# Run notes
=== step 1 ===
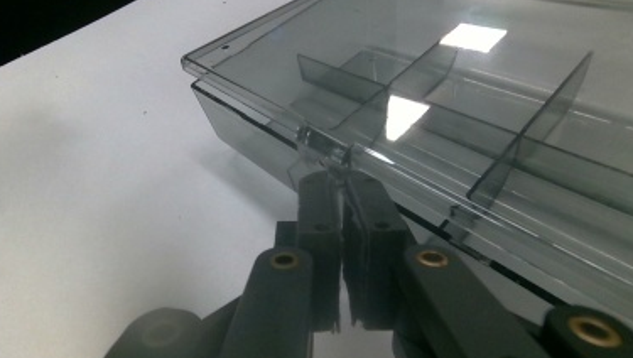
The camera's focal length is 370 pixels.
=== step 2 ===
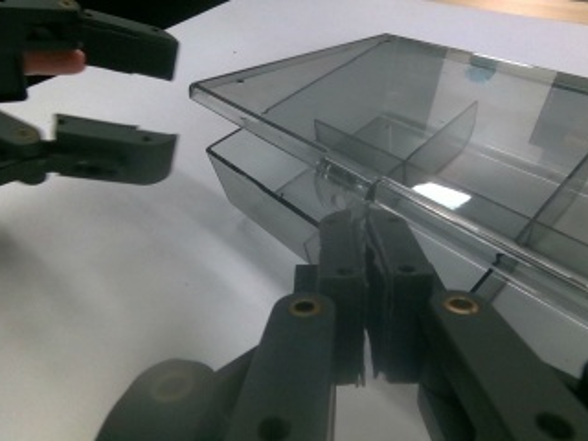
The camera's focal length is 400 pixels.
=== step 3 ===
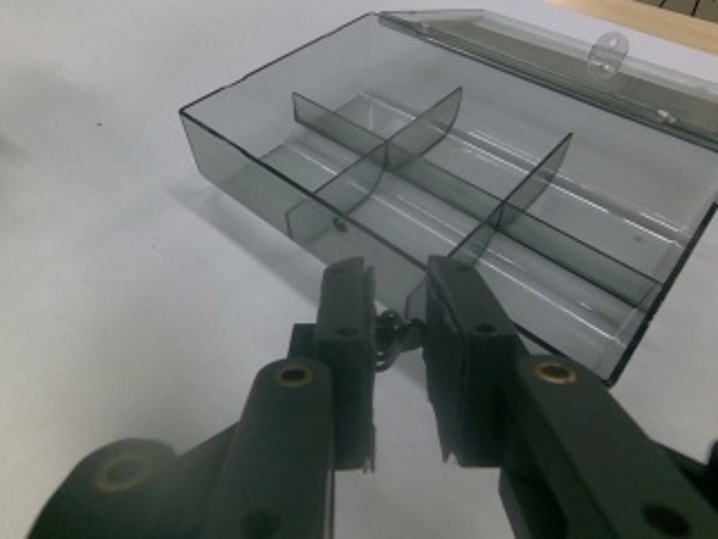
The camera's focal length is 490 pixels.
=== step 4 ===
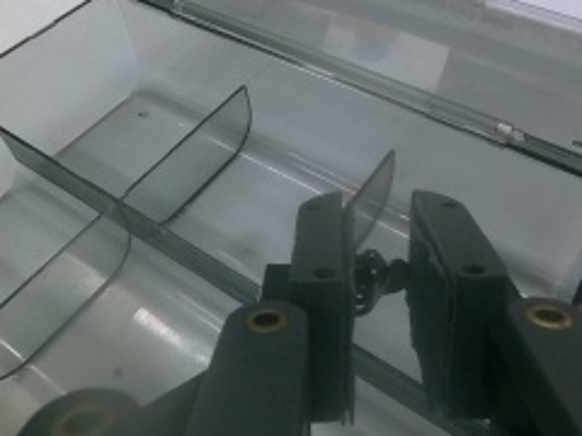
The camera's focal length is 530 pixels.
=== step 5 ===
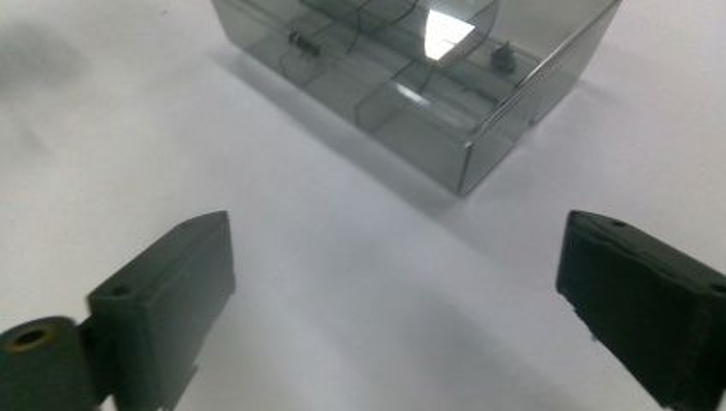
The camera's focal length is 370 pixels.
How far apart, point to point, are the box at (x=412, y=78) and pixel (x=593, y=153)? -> approx. 105 mm
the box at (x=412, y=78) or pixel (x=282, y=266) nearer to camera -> pixel (x=282, y=266)
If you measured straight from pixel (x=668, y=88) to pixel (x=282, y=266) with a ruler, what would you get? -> approx. 227 mm
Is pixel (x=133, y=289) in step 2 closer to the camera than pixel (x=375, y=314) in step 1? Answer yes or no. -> no
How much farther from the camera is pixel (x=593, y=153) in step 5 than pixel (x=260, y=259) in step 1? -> 114 mm
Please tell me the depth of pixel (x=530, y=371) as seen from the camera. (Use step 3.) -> approx. 70 mm
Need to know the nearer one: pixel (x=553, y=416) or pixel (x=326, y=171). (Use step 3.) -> pixel (x=553, y=416)
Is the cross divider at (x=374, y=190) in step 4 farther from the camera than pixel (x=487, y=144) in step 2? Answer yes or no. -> no
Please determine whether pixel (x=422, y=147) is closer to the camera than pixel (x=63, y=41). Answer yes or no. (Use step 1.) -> yes
